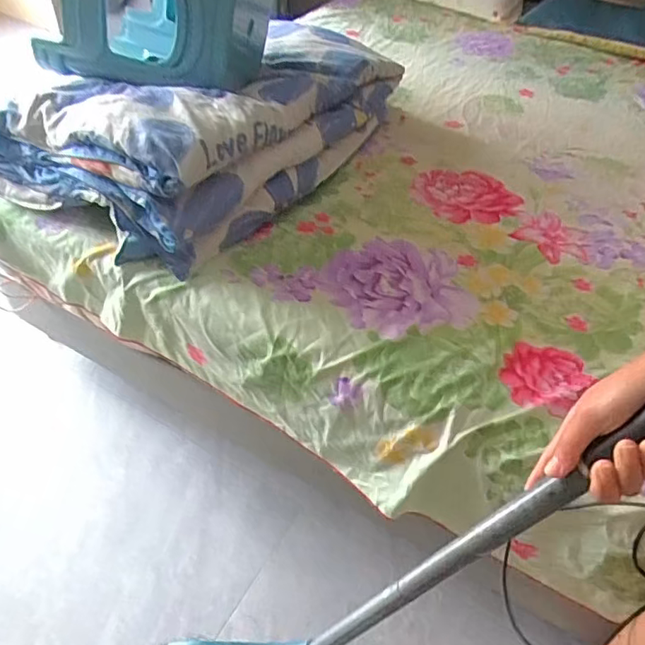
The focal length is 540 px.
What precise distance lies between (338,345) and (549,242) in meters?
0.489

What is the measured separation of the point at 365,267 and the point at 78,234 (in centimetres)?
48.2

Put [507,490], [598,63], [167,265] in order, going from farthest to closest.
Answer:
[598,63] > [167,265] > [507,490]

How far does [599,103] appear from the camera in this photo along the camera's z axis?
4.739 ft

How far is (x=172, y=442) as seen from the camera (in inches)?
46.93

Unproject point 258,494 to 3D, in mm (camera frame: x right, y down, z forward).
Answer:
(-129, 353, 1131)

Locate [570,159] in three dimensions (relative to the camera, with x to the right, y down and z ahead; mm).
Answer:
(577, -380, 1218)

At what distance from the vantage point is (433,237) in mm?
984

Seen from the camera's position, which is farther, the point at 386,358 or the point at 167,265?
the point at 167,265

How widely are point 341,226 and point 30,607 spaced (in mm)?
860

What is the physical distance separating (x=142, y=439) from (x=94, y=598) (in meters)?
0.310

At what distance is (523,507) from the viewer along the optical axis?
42.7 cm

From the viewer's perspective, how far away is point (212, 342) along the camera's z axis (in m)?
0.864

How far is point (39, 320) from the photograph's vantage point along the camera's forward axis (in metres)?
1.185

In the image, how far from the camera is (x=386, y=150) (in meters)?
1.179

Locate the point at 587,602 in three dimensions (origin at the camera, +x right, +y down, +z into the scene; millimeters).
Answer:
(376, 397, 758)

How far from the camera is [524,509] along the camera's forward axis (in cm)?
42.6

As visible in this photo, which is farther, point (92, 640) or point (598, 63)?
point (598, 63)

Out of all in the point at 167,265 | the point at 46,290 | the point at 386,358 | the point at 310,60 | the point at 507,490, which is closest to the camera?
the point at 507,490

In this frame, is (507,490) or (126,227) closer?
(507,490)

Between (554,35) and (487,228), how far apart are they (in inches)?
44.36

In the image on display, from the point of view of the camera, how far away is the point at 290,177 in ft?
3.187

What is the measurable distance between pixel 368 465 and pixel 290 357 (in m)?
0.205
